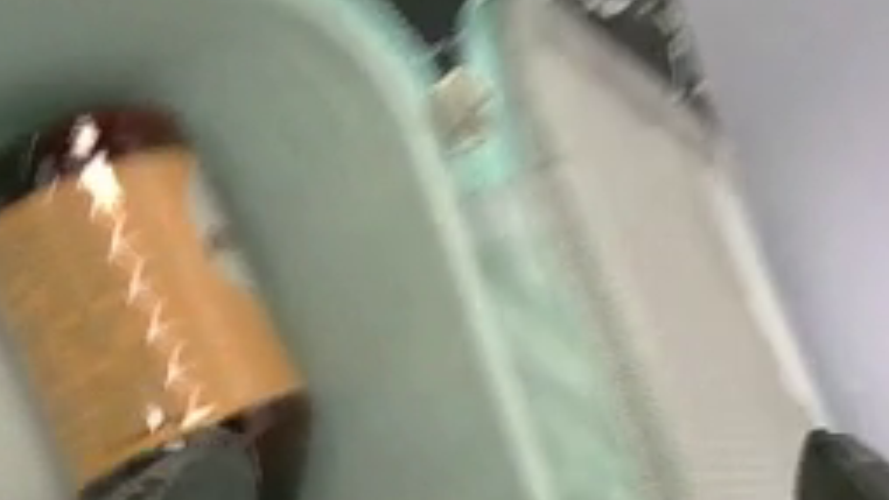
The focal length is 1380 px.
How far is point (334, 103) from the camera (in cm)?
24.9
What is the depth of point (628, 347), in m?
0.236
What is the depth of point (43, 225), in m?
0.229
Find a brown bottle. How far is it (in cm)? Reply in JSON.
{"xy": [106, 260], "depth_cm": 23.0}
